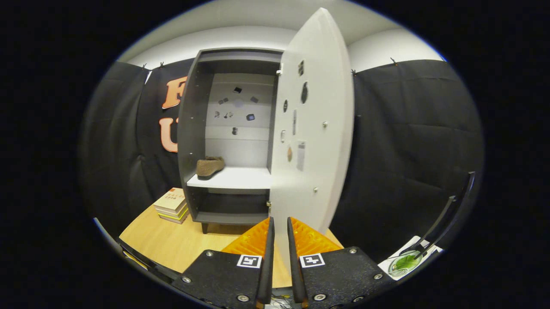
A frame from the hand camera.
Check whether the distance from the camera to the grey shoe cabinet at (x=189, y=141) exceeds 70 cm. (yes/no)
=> no
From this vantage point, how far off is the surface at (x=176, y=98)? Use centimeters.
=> Approximately 72.3 cm.
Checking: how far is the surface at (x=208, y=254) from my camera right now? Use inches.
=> The depth is 2.4 in.
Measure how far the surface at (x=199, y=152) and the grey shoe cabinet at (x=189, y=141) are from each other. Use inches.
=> Around 5.0 in.
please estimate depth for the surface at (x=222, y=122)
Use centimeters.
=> 67.7 cm from the camera.
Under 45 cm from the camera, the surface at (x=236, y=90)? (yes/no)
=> no
